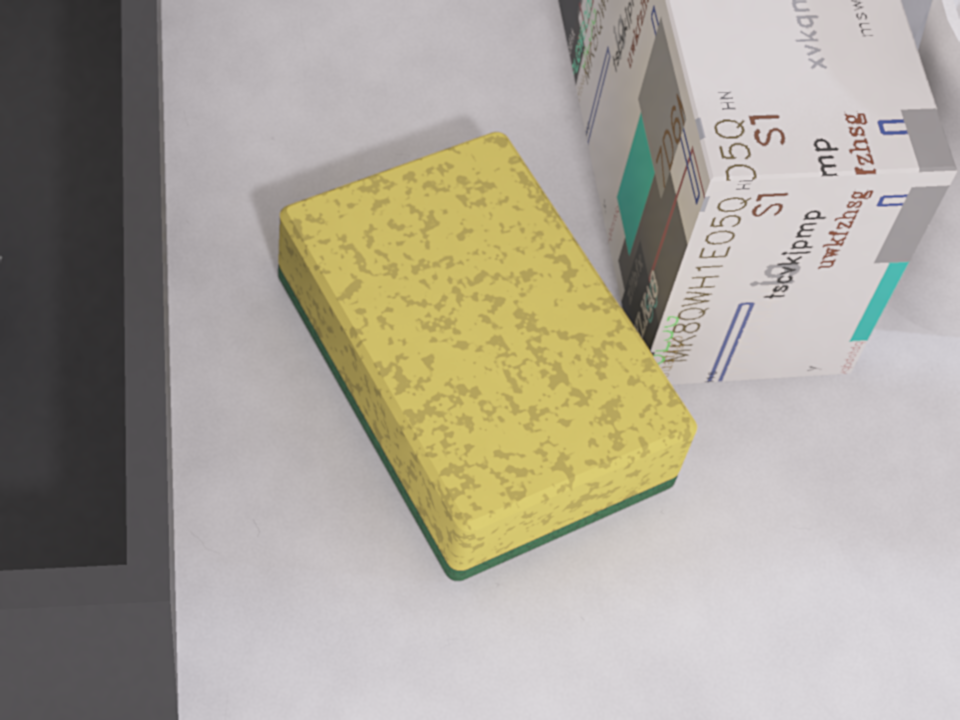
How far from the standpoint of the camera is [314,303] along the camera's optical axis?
1.697 feet

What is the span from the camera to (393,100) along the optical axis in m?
0.58

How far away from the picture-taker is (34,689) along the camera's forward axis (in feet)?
1.44

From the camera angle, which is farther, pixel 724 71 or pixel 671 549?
pixel 671 549

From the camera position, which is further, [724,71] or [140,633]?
[724,71]

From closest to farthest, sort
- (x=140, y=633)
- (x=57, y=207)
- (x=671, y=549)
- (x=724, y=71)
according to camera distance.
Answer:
(x=140, y=633) < (x=724, y=71) < (x=671, y=549) < (x=57, y=207)

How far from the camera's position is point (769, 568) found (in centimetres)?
51.1

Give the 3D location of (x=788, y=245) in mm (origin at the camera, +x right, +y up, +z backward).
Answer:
(79, 29, -484)

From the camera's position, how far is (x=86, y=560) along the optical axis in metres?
0.49

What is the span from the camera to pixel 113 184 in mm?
550

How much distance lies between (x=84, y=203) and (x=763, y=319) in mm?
197

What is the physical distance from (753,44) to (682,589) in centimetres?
14.4

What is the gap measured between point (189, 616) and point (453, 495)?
75 millimetres

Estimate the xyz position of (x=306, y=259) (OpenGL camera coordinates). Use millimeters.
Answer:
(-47, 27, -510)

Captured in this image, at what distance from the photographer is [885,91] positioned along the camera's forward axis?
1.561 ft

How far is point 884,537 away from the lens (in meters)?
0.52

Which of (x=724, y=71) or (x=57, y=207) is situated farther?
(x=57, y=207)

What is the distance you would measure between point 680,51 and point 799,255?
2.41 inches

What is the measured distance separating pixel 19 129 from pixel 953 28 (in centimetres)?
26.8

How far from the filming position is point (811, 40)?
48.2 centimetres

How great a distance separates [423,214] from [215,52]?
4.22 inches

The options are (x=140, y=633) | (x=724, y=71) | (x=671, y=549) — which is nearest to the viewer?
(x=140, y=633)

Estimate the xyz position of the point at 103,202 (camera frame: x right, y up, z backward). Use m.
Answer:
(-0.109, 0.045, -0.547)
